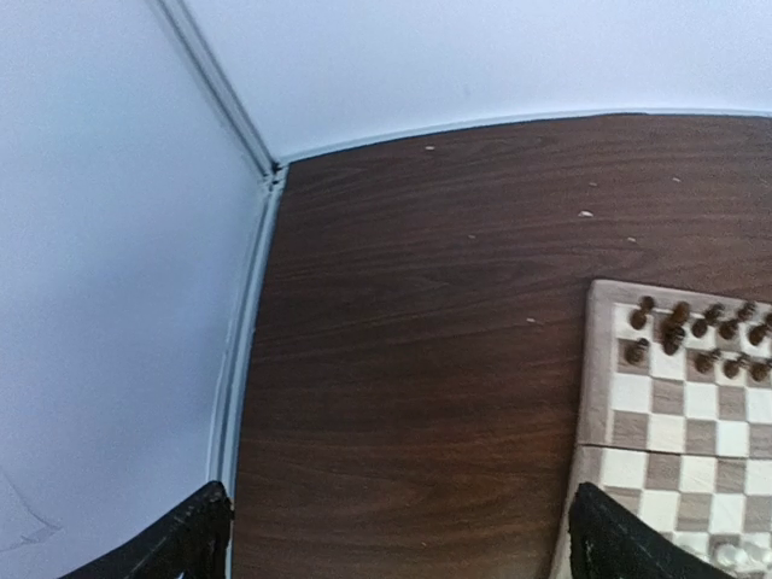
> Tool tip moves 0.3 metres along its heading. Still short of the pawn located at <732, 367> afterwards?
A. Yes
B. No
B
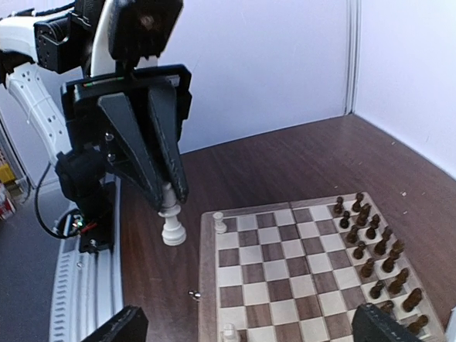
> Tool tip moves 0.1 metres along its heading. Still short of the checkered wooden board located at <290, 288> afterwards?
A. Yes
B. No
A
